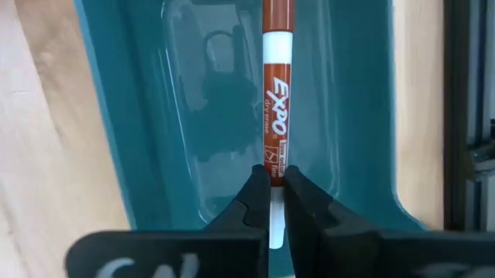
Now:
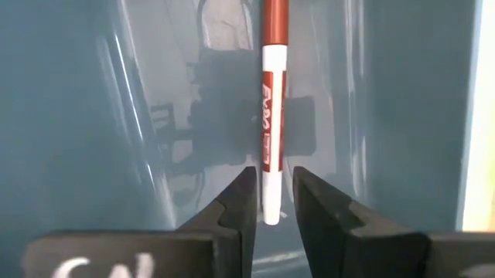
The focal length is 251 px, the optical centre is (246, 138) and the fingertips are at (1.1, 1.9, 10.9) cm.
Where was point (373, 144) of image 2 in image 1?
[344, 139]
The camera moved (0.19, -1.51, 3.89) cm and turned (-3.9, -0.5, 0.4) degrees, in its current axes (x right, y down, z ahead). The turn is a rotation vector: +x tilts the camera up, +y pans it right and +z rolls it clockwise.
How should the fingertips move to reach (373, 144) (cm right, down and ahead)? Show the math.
Match in image 1: (344, 139)
Lens distortion: small
With the camera's turn undone = (344, 139) rotated by (3.9, 0.5, -0.4) degrees = (347, 121)
Shift in x = 347 − 373 = -26 px
Pixels from centre = 347 − 246 = 101 px
Depth = (focal length × move right − pixels from centre × move ahead) ÷ shift = (251 × 0.19 − 101 × 3.89) ÷ (-26) = (47.69 − 392.89) ÷ (-26) = -345.2 ÷ (-26) = 13.3 cm
Right of the camera = (x − centre x) × depth ÷ focal length = (373 − 246) × 13.3 ÷ 251 = 6.7 cm
Down from the camera = (y − centre y) × depth ÷ focal length = (144 − 138) × 13.3 ÷ 251 = 0.3 cm
From the fingertips = (right, down, depth) − fingertips = (6.7, 0.3, 13.3) − (1.1, 1.9, 10.9) = (5.6, -1.6, 2.4) cm
Would the fingertips close on that exact spot? no
